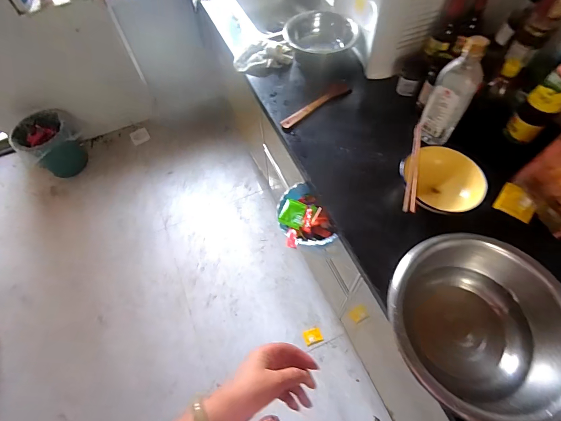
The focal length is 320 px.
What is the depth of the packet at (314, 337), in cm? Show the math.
Endpoints: (303, 339), (321, 332)
Actual span ≈ 7.8 cm
Apparent span = √((321 - 303)² + (339 - 332)²) = 19 px
Depth = focal length × actual span / apparent span = 320 × 7.8 / 19 = 131.4 cm
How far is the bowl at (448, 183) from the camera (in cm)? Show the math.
Endpoints: (401, 176), (485, 176)
Actual span ≈ 18.9 cm
Apparent span = 485 - 401 = 84 px
Depth = focal length × actual span / apparent span = 320 × 18.9 / 84 = 72.0 cm
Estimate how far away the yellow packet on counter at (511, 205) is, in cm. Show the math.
Endpoints: (499, 193), (535, 212)
Actual span ≈ 9.1 cm
Apparent span = √((535 - 499)² + (212 - 193)²) = 41 px
Depth = focal length × actual span / apparent span = 320 × 9.1 / 41 = 71.0 cm
